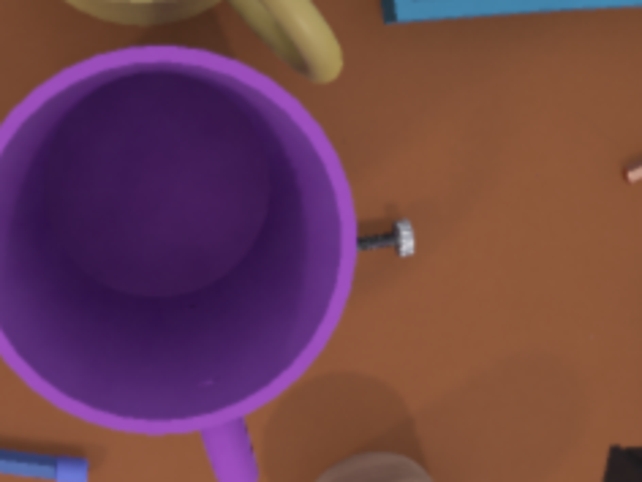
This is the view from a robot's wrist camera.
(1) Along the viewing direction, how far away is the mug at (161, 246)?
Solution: ~27.6 centimetres
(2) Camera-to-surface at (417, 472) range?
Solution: ~29.7 centimetres
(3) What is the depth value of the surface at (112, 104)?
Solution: ~26.5 centimetres
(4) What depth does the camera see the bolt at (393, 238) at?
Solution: ~28.6 centimetres
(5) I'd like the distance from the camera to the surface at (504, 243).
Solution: ~30.3 centimetres
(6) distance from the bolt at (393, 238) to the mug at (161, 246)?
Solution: ~7.5 centimetres
